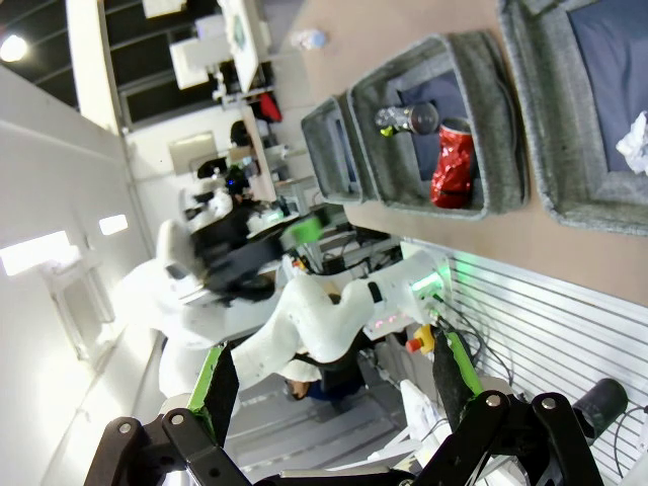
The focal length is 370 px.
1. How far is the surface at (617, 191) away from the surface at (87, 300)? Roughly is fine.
approx. 330 centimeters
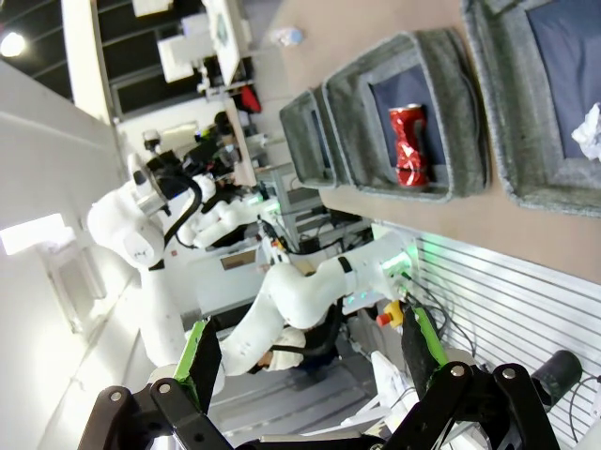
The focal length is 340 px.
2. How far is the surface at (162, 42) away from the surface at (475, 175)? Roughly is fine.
approx. 466 centimeters
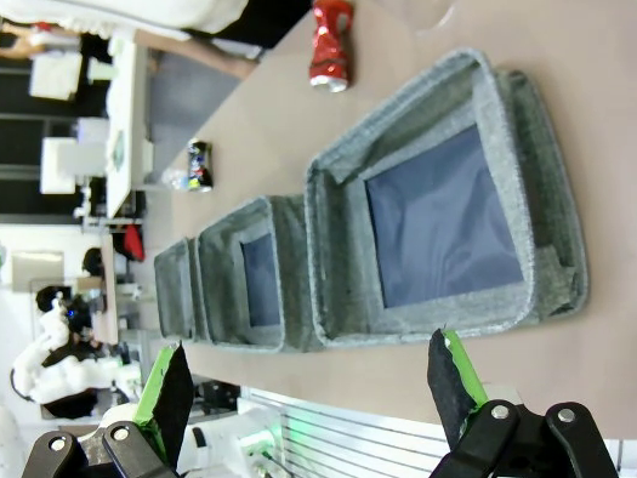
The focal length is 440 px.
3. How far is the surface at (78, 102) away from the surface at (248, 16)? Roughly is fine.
approx. 636 centimeters
